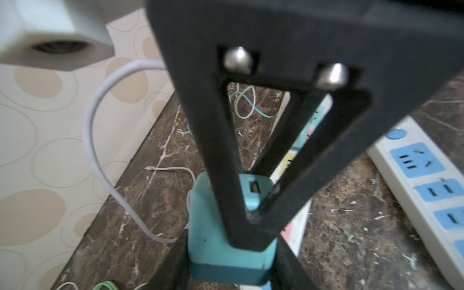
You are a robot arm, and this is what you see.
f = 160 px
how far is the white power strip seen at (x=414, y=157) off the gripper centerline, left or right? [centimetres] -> 21.0 centimetres right
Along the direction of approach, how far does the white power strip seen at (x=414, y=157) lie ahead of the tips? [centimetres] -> 9.3 centimetres
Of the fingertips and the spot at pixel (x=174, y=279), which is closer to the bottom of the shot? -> the spot at pixel (x=174, y=279)
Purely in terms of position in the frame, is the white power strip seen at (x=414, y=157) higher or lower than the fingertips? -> higher
